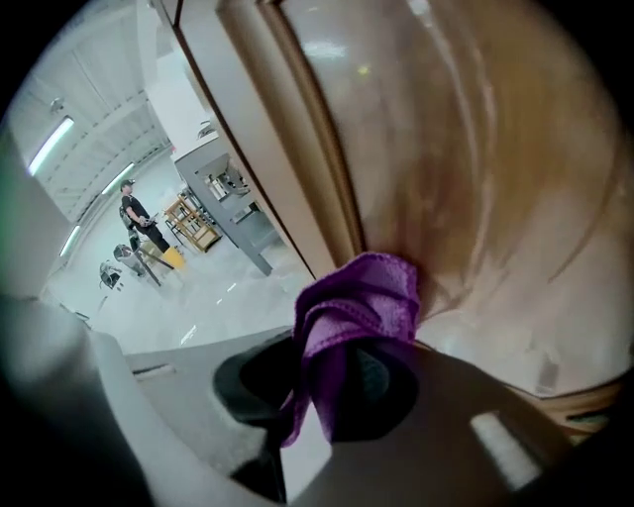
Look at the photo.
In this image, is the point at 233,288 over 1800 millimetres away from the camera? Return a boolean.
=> false
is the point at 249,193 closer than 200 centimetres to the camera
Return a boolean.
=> true
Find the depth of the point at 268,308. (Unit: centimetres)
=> I'd estimate 83.7 centimetres.
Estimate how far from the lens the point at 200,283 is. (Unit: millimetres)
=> It's about 1301 millimetres away.
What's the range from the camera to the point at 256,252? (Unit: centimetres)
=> That's 91.9 centimetres.
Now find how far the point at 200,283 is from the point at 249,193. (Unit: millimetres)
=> Straight line: 1171 millimetres.
